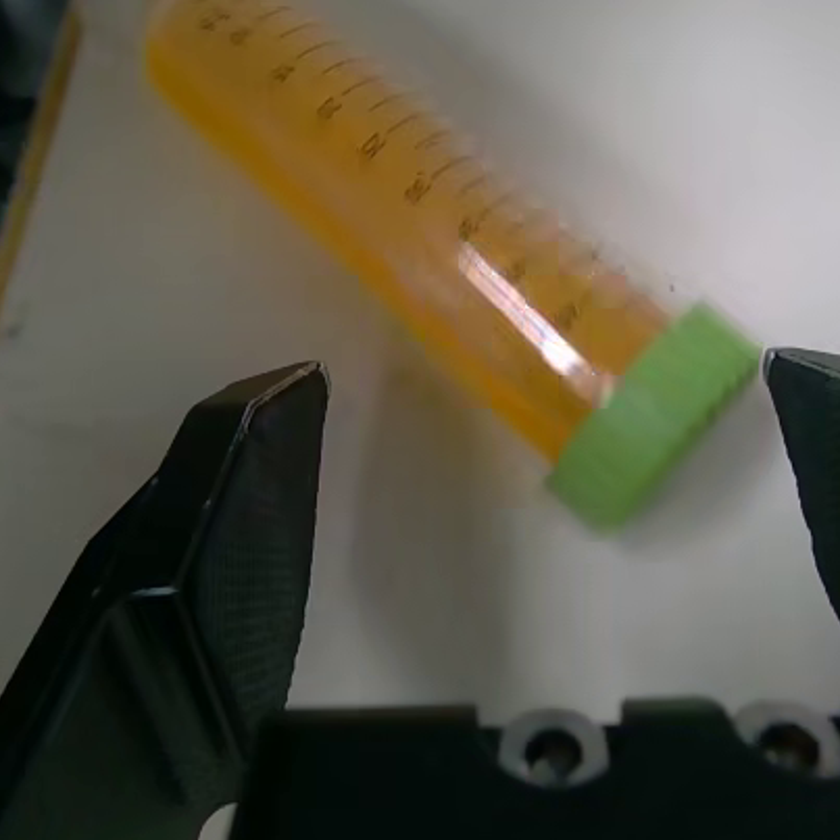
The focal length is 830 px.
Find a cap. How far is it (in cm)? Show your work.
Pixel: (651, 417)
Opposite edges: (573, 511), (729, 326)
Span in pixels = √((729 − 573)² + (511 − 326)²) = 242 px
Actual span ≈ 3.1 cm
Depth = focal length × actual span / span in pixels = 830 × 3.1 / 242 = 10.6 cm
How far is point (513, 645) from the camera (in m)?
0.11
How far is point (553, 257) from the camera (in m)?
0.11
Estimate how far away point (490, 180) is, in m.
0.12
